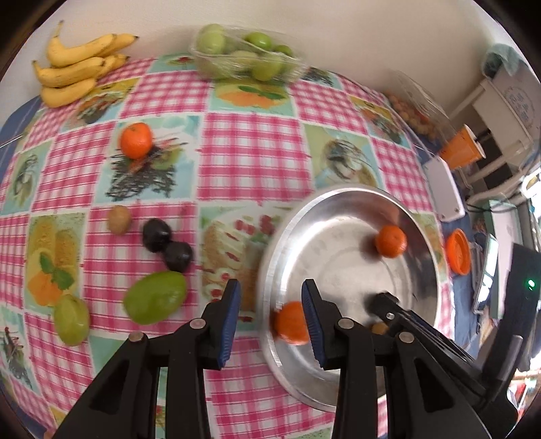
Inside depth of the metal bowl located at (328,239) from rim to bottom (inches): 1.3 inches
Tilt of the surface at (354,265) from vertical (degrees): 89 degrees
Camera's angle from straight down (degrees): 24 degrees
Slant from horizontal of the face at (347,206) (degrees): 53 degrees
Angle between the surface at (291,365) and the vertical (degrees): 31 degrees
